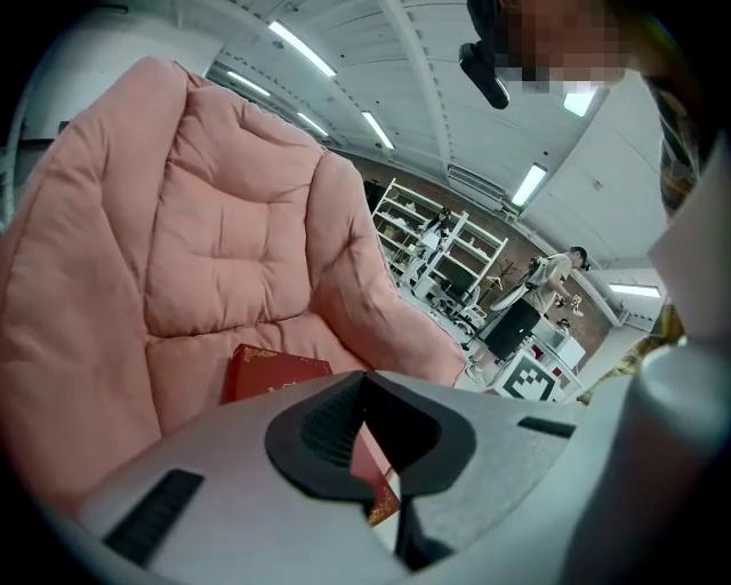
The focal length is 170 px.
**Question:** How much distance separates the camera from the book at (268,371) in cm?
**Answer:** 22.7

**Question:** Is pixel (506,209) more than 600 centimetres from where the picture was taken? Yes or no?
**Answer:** No

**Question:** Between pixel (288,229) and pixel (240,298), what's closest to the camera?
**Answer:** pixel (240,298)

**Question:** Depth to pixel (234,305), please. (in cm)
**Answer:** 28.9

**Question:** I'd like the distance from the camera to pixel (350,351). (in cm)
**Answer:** 38.2

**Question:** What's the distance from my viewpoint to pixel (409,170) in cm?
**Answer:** 399.4

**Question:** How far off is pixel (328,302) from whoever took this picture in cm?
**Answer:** 41.4

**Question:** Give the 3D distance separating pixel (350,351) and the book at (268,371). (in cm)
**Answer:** 19.2

